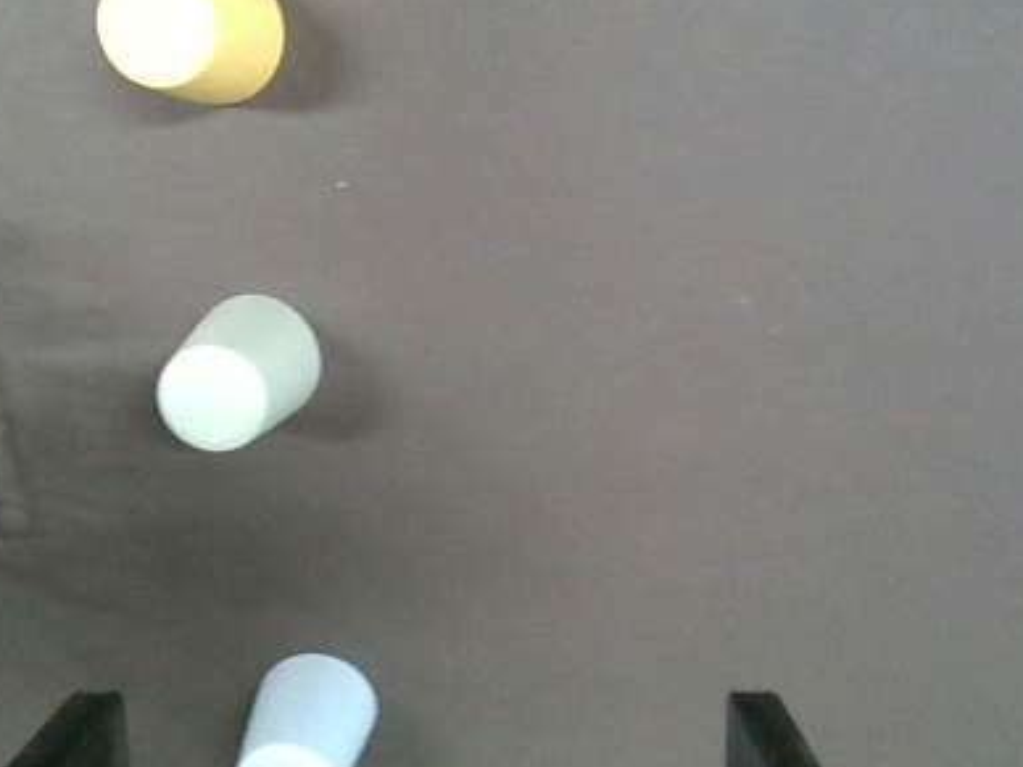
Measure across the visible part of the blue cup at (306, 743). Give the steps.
Physical size ≈ 7.1 cm
Edge pixels: (245, 720), (357, 762)
Apparent size = √((357 − 245)² + (762 − 720)²) = 120 px
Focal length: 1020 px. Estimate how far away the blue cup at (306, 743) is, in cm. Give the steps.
Depth = focal length × physical size / apparent size = 1020 × 7.1 / 120 = 60.4 cm
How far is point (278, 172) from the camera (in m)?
0.565
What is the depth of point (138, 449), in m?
0.616
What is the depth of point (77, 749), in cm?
13.2
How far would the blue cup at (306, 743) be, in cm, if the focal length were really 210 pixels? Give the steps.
Depth = focal length × physical size / apparent size = 210 × 7.1 / 120 = 12.4 cm
